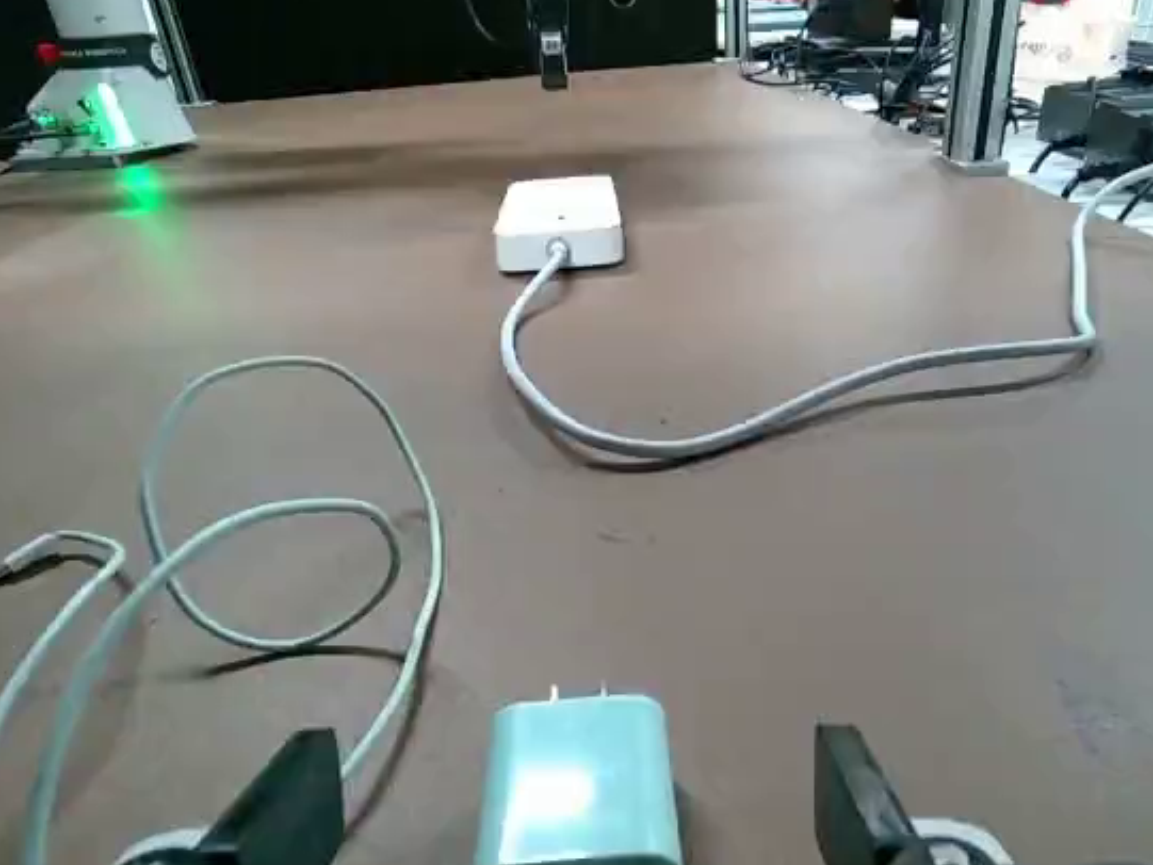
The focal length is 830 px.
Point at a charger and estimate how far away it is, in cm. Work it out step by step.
Pixel: (582, 817)
Opposite edges: (481, 821), (677, 810)
Span in the image = sqrt((677 - 481)**2 + (821 - 810)**2) = 196 px
Actual span ~ 4.0 cm
Distance = focal length * actual span / span in the image = 830 * 4.0 / 196 = 16.9 cm
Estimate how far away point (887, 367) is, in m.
0.37
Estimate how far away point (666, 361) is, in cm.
42.0
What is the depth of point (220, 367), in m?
0.45
